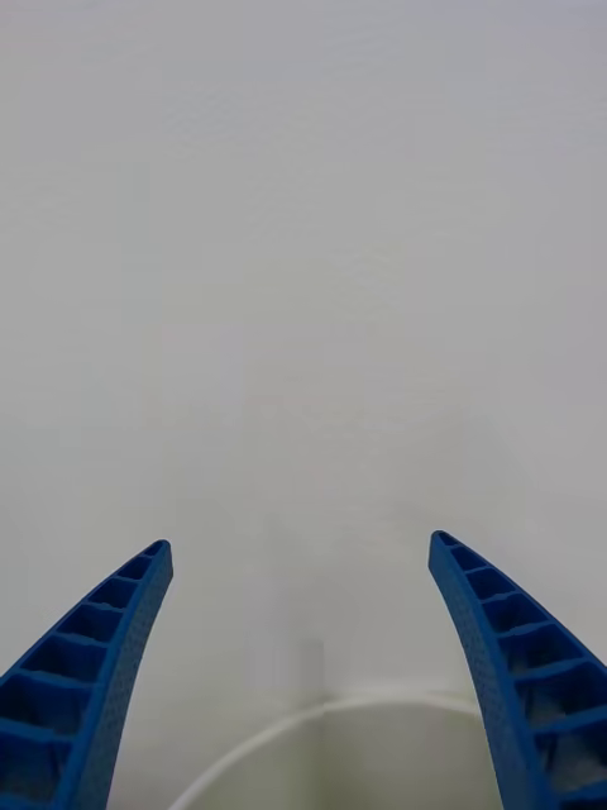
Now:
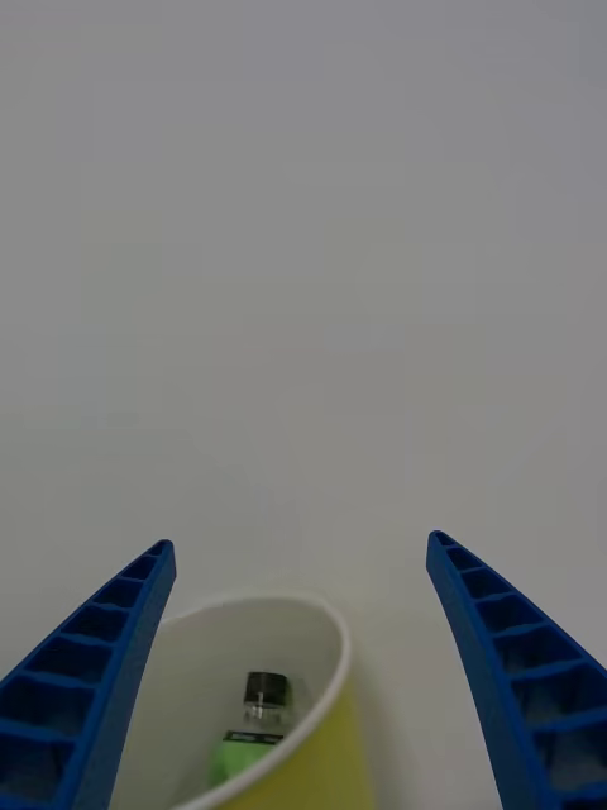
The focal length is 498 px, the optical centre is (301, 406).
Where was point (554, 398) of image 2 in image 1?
out of view
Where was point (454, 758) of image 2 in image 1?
out of view
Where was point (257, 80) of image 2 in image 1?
out of view
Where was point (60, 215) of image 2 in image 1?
out of view
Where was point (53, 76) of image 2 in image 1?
out of view
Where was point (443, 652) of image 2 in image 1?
out of view
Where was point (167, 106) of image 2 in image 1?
out of view
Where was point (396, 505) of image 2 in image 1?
out of view
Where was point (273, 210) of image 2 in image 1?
out of view
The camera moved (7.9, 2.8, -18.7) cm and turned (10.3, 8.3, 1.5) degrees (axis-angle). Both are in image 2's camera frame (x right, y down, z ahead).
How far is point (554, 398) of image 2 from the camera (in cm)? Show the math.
Same point in image 1: out of view, so can't triangulate
Depth by eye ≈ 36.7 cm
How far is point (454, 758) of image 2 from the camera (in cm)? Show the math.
Same point in image 1: out of view, so can't triangulate
Depth by eye ≈ 40.2 cm
